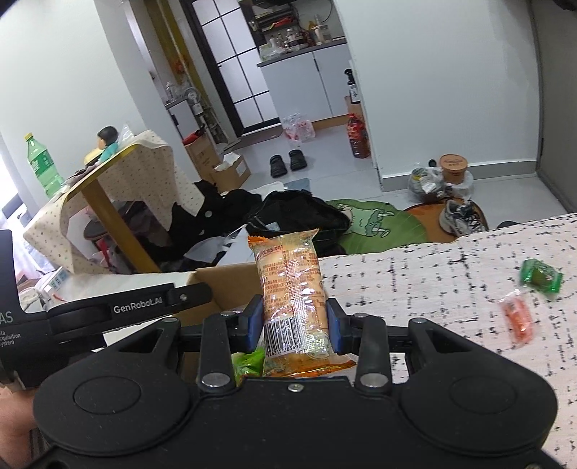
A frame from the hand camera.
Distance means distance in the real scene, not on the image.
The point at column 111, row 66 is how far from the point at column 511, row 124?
83.2 inches.
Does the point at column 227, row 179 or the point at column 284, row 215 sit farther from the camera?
The point at column 227, row 179.
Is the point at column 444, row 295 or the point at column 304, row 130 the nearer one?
The point at column 444, row 295.
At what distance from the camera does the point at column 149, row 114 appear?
51.0 inches.
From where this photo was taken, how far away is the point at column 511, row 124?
35.6 inches.
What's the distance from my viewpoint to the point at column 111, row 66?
39.5 inches.
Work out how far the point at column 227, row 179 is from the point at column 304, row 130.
32.1 inches.
